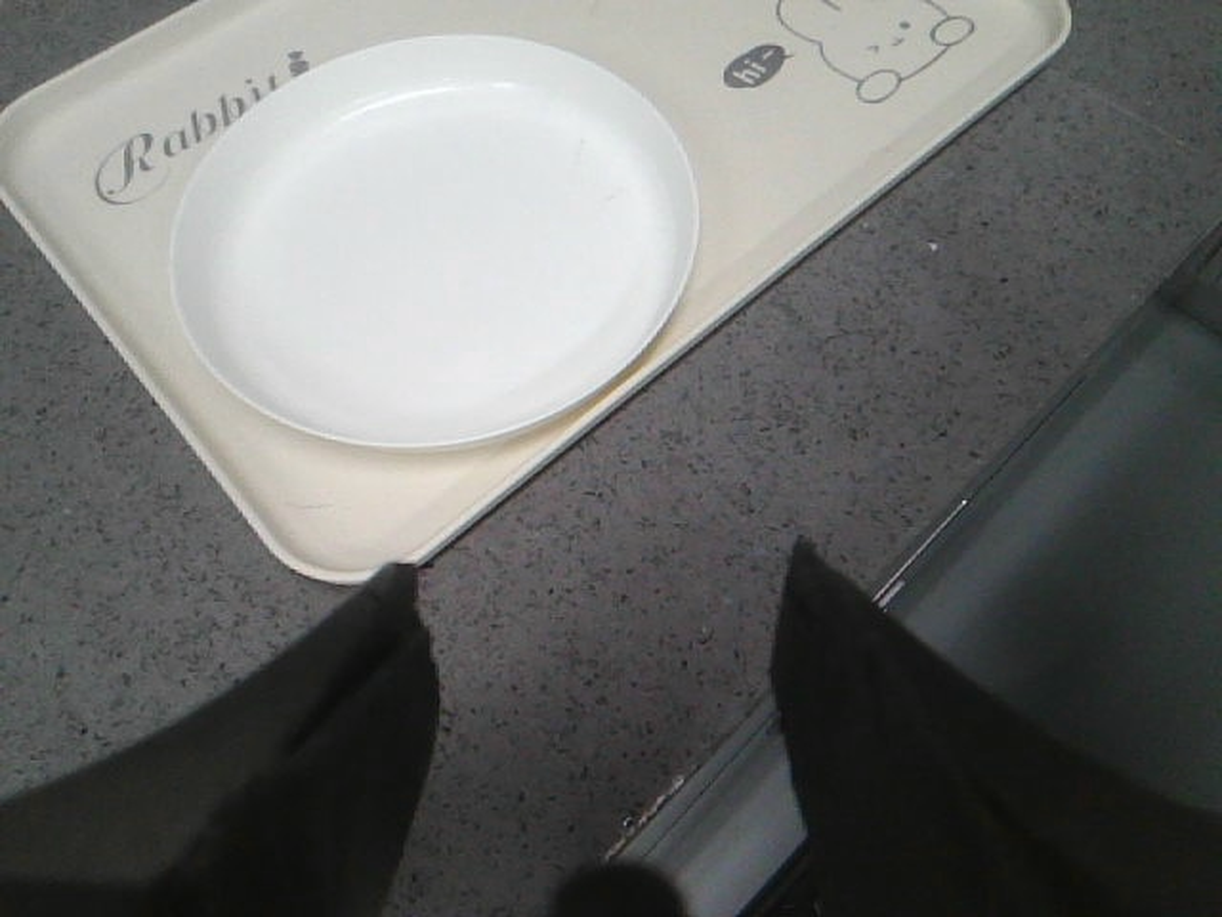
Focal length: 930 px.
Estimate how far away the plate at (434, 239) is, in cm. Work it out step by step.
Physical span ~ 18.3 cm
Edge pixels: (172, 241), (695, 241)
Span in the image = 695 - 172 = 523 px
Distance = focal length * physical span / span in the image = 930 * 18.3 / 523 = 32.5 cm
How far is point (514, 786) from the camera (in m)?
0.258
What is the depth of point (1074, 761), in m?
0.076
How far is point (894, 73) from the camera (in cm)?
38.4
